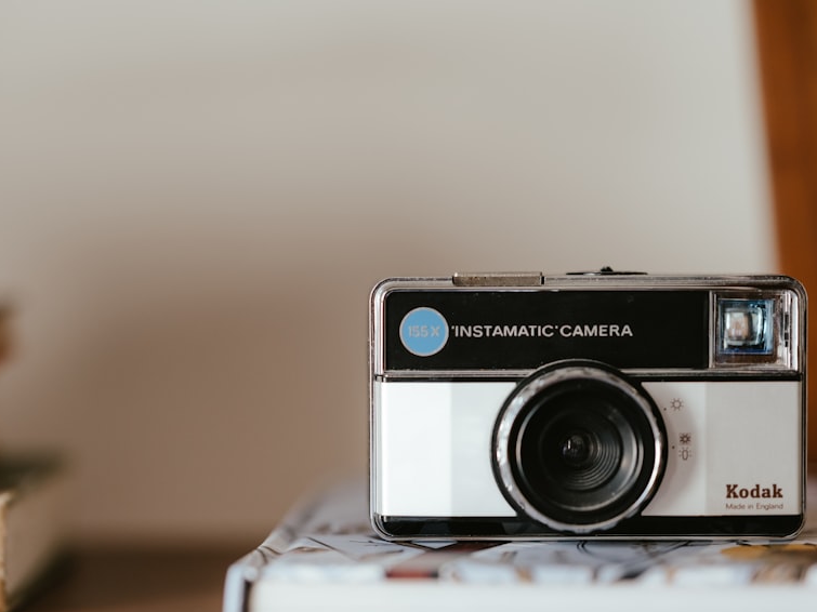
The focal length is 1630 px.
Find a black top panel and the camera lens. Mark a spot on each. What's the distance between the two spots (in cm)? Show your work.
Black top panel: at (544, 328), depth ≈ 41.3 cm
Camera lens: at (578, 448), depth ≈ 42.4 cm
Difference across the image ≈ 3.3 cm
Depth difference = 42.4 - 41.3 = 1.1 cm
Distance = sqrt(difference across the image^2 + depth difference^2) = sqrt(3.3^2 + 1.1^2) = 3.5 cm
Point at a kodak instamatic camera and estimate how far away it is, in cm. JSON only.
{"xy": [588, 406], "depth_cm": 41.5}
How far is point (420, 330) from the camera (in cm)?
41.6
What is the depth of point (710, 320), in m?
0.413
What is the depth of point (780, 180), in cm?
54.8
